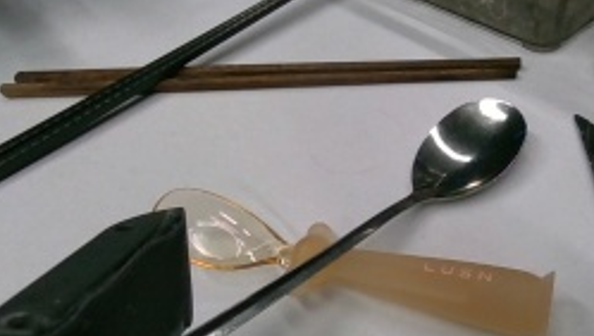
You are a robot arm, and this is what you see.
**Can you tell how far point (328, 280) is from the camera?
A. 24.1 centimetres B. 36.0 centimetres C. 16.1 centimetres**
C.

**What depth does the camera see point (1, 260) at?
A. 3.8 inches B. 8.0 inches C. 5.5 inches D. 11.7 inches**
B.

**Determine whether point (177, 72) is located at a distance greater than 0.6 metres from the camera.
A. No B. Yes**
A.

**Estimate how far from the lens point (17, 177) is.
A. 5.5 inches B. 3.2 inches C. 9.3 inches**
C.

